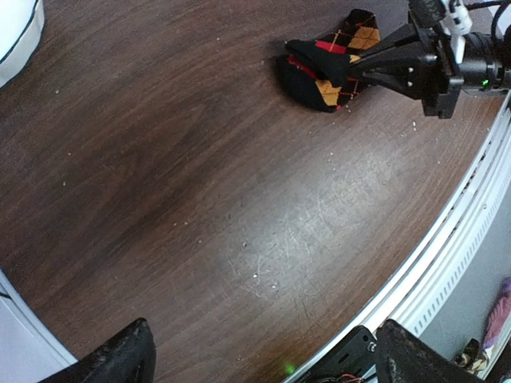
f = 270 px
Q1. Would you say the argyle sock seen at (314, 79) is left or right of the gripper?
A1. Right.

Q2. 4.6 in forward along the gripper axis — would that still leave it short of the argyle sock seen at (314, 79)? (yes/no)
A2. Yes.

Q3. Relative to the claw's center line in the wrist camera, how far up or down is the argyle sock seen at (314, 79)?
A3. Up by 3.7 in.

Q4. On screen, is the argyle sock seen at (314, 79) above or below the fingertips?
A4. Above.

